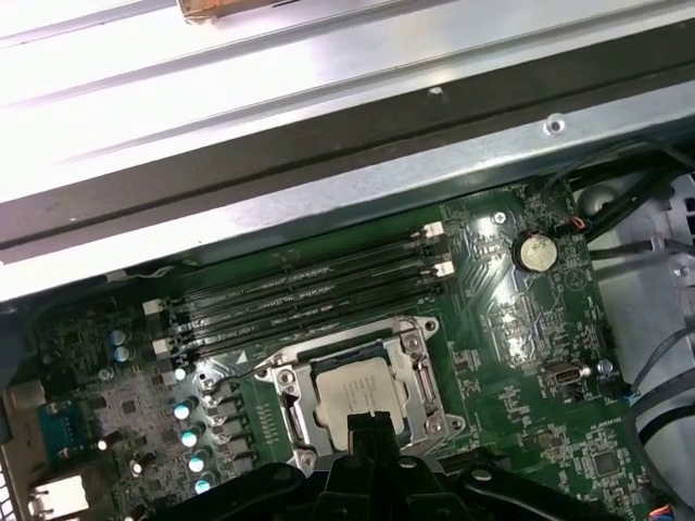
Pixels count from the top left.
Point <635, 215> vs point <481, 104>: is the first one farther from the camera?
Yep
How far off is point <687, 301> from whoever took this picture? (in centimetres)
About 24.9 centimetres
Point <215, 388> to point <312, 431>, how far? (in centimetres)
About 5.6 centimetres
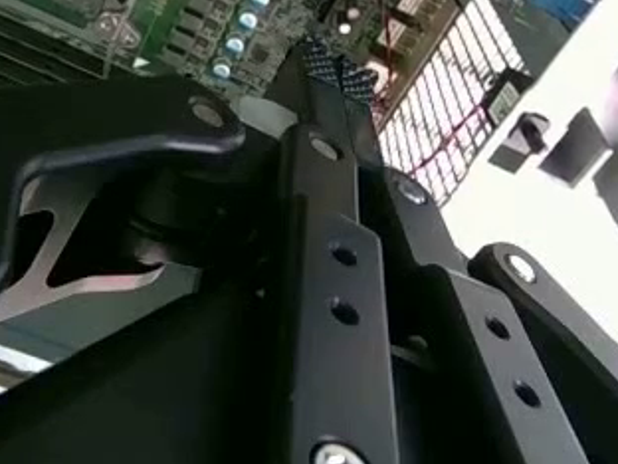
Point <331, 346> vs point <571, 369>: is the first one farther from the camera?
Nope
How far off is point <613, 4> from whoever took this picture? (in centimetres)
About 19.9 centimetres
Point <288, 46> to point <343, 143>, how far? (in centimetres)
About 24.6 centimetres
